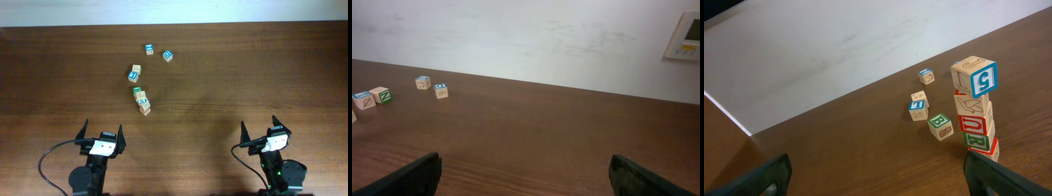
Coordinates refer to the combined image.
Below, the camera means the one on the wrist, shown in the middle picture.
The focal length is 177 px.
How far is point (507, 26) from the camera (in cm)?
56.4
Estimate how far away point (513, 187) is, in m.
0.269
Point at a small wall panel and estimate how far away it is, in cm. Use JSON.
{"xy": [684, 37], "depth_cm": 49.2}
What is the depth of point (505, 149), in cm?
33.7
